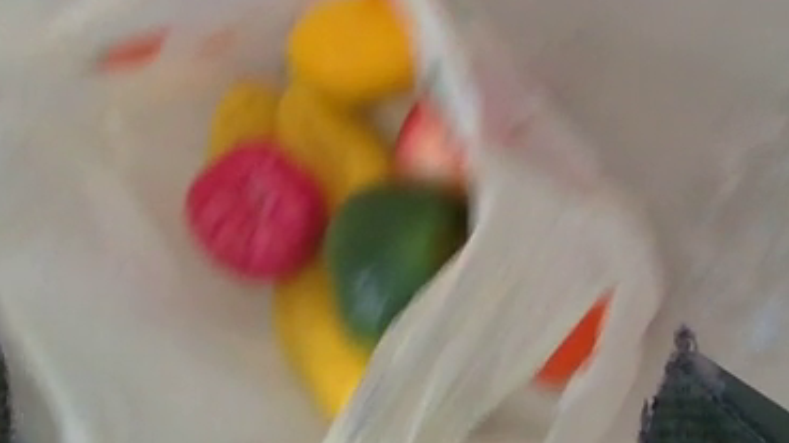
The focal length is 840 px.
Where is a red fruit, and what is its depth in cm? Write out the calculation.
Position in the image: (253, 208)
Edge pixels: (209, 164), (307, 263)
Size in pixels = √((307 - 209)² + (263 - 164)²) = 139 px
True size ≈ 6.6 cm
Depth = focal length × true size / size in pixels = 840 × 6.6 / 139 = 39.9 cm
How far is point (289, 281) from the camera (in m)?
0.404
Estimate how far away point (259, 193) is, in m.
0.390
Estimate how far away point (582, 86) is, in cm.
43.3
